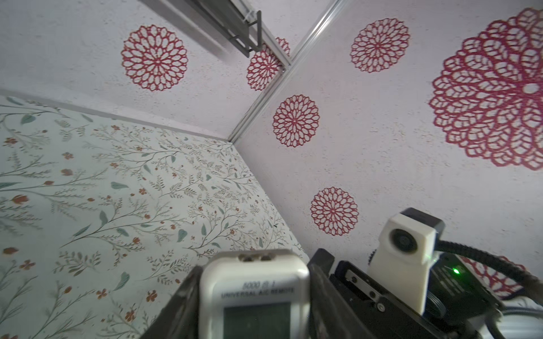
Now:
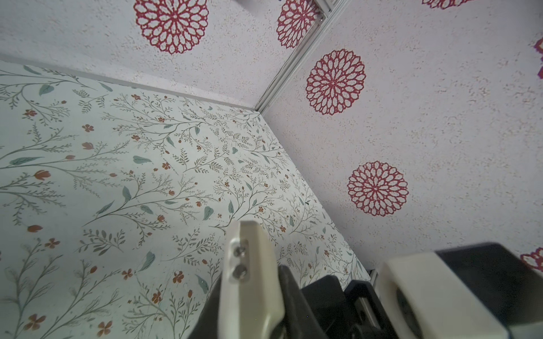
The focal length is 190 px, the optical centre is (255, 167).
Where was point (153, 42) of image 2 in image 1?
[135, 81]
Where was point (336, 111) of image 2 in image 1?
[298, 144]
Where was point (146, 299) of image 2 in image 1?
[119, 317]
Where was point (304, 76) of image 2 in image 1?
[271, 114]
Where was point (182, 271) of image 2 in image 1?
[155, 291]
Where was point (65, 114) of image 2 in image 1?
[45, 142]
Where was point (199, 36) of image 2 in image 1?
[179, 77]
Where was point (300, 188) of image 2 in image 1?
[269, 212]
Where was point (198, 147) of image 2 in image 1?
[174, 174]
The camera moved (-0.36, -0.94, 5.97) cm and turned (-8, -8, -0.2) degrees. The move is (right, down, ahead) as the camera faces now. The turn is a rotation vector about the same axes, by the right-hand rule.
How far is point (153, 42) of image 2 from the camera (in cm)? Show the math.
Same point in image 1: (135, 81)
Lens distortion: small, but non-square pixels can throw off triangulation
Depth ≈ 47.2 cm
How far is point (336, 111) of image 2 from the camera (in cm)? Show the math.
Same point in image 1: (298, 144)
Lens distortion: small
Without the rotation = (298, 144) rotated by (8, 8, 0.2) degrees = (329, 115)
Shift in x = 329 - 336 = -7 px, too small to triangulate
Depth ≈ 69.1 cm
